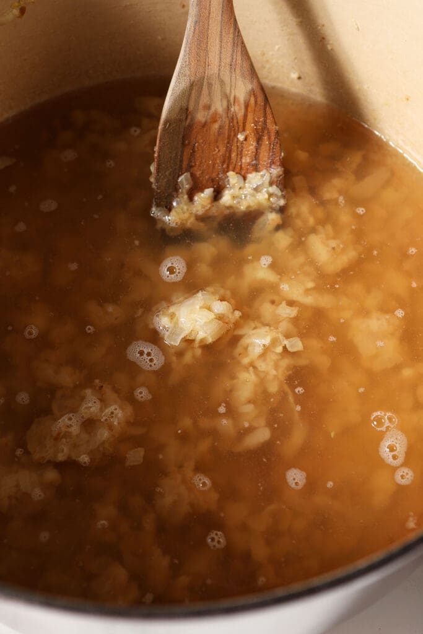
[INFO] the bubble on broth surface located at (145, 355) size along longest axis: 0.6 inches
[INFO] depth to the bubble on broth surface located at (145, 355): 17.6 inches
